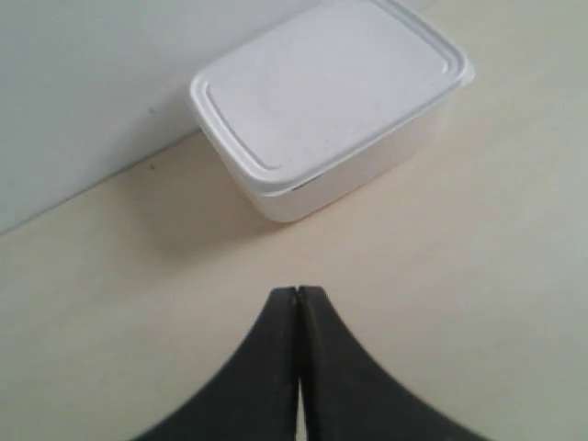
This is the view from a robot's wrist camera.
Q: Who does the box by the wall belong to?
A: I can't tell from the photo who owns it.
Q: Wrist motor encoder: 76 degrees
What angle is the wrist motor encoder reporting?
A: The wrist motor encoder reports 76 degrees.
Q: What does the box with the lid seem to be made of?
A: Most likely plastic
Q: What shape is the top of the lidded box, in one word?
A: Rectangular
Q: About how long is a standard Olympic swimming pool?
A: 50 metres
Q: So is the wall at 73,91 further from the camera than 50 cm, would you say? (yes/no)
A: No.
